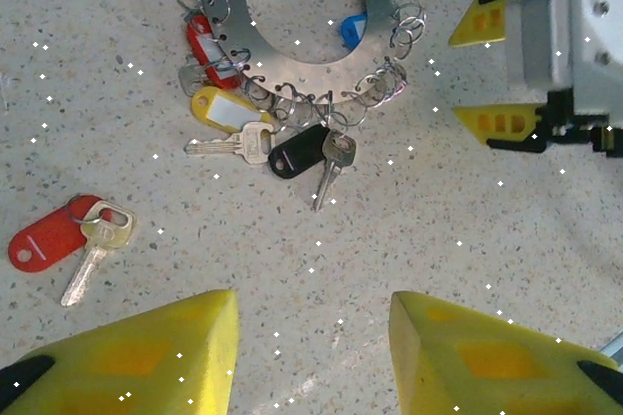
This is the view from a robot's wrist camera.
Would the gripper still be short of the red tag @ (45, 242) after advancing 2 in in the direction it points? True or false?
true

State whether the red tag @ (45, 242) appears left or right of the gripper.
It's left for the red tag @ (45, 242).

